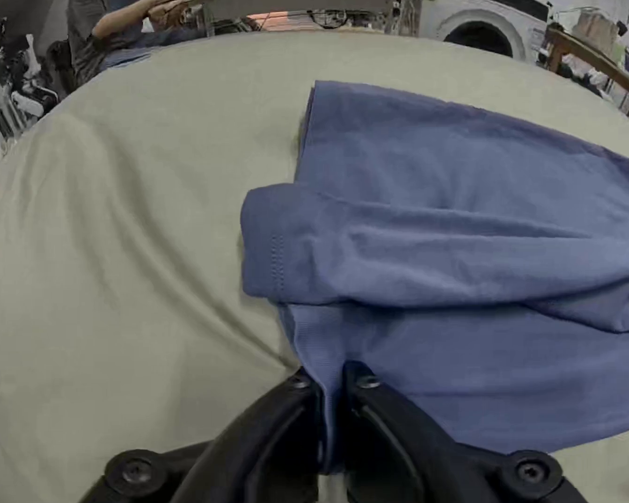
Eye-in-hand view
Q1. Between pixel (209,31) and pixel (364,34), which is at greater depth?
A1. Pixel (209,31)

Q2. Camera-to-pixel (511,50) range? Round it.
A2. 72 cm

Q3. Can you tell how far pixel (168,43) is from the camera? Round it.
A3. 81 cm

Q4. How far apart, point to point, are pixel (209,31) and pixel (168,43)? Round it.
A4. 19 cm

